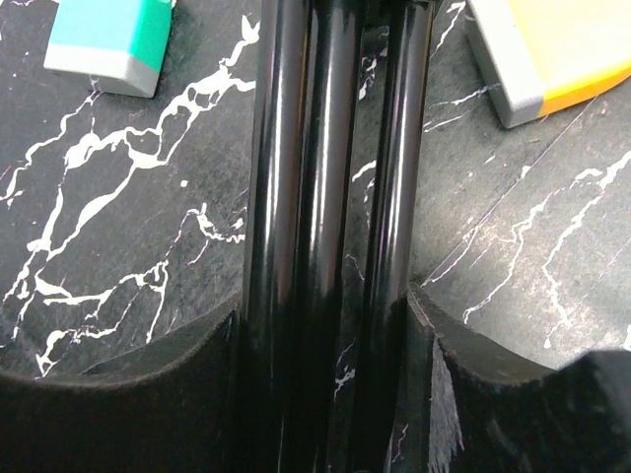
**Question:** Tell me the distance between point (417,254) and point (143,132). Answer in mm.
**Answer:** 132 mm

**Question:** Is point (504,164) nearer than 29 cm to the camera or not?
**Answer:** Yes

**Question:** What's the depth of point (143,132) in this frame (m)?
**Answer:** 0.196 m

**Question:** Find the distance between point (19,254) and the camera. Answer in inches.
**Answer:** 8.4 in

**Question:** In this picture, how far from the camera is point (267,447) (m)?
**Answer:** 0.110 m

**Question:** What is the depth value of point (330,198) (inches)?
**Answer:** 4.4 in

